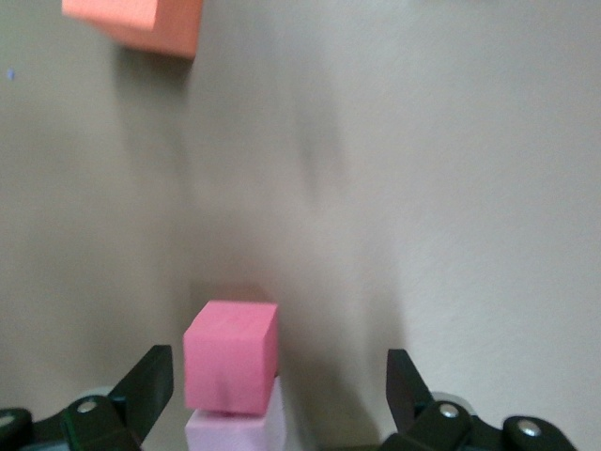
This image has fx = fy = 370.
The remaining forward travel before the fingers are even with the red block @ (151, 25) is 6.5 centimeters.
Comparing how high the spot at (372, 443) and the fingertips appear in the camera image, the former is lower.
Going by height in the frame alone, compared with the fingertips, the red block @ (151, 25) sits higher.
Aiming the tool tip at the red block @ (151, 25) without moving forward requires 8.0 centimeters to the left and 17.8 centimeters up.
